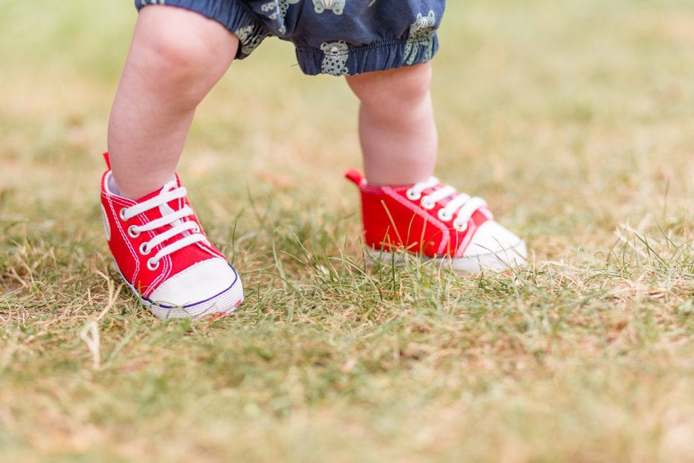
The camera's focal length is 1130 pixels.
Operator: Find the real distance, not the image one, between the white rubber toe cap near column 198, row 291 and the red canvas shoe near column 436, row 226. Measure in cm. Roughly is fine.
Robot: Roughly 18cm in a straight line.
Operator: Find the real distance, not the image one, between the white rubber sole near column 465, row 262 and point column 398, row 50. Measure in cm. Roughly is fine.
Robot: Roughly 15cm in a straight line.
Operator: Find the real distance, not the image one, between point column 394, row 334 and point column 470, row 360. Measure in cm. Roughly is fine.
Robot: Roughly 5cm in a straight line.
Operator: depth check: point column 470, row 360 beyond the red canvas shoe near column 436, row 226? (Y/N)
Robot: N.
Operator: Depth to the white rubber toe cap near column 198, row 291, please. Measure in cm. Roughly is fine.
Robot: The depth is 70cm.
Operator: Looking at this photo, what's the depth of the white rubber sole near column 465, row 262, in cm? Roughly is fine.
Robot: The white rubber sole near column 465, row 262 sits about 77cm away.
